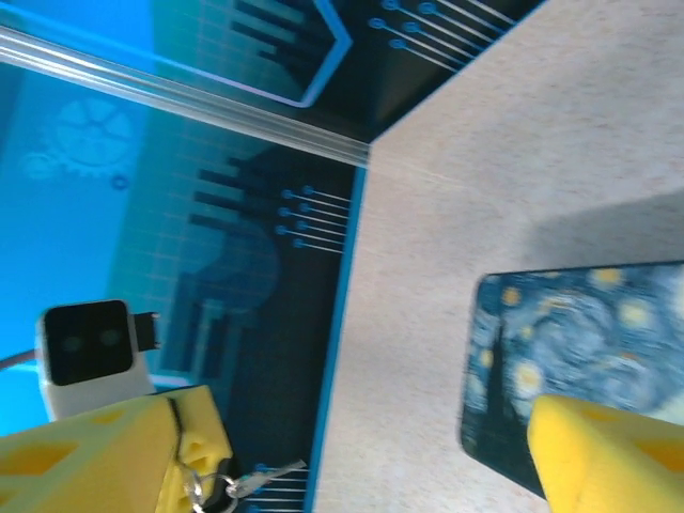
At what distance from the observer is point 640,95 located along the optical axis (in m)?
0.302

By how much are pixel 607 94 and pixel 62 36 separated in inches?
30.54

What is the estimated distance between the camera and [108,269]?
70.9 centimetres

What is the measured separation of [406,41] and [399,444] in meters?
0.514

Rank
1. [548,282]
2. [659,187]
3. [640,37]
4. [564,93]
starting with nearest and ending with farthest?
[548,282]
[659,187]
[640,37]
[564,93]

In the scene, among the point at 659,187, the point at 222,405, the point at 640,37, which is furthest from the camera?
the point at 222,405

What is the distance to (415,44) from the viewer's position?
1.803 ft

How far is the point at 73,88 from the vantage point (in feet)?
2.335

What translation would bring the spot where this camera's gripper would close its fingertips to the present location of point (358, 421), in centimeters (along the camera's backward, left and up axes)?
(-53.0, -2.1, -20.5)

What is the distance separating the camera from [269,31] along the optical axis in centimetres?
57.6

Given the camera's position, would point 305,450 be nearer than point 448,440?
No

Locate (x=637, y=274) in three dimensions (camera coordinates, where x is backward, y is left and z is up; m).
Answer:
(-0.202, -0.143, -0.006)

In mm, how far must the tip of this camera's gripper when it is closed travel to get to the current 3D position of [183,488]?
118

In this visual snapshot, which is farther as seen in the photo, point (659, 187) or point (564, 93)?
point (564, 93)

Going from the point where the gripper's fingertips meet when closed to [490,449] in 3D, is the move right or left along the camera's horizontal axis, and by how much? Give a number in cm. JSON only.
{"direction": "right", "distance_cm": 9.3}

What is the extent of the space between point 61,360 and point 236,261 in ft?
1.897

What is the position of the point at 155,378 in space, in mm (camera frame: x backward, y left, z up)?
(-720, 326, -204)

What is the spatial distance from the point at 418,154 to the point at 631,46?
1.052 ft

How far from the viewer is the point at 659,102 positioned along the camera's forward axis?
288 millimetres

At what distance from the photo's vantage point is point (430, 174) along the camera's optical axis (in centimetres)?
57.5

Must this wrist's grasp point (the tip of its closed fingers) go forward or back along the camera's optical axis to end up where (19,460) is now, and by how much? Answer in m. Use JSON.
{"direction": "back", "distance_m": 0.024}

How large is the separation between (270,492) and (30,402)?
0.429 m

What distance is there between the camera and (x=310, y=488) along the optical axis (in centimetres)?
77.5

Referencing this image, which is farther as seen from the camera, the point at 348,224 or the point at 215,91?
the point at 348,224

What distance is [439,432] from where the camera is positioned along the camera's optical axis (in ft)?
1.440

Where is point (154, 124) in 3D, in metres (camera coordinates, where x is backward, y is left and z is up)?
(-0.753, 0.343, 0.247)

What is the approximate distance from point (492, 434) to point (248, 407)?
590mm
